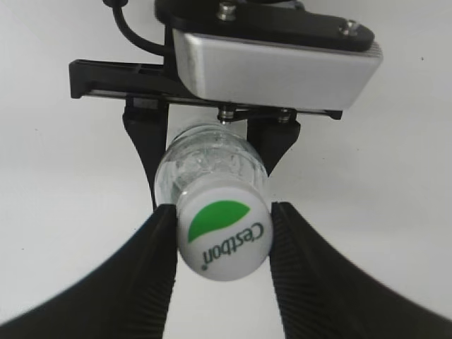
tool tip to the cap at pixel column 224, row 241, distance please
12 mm
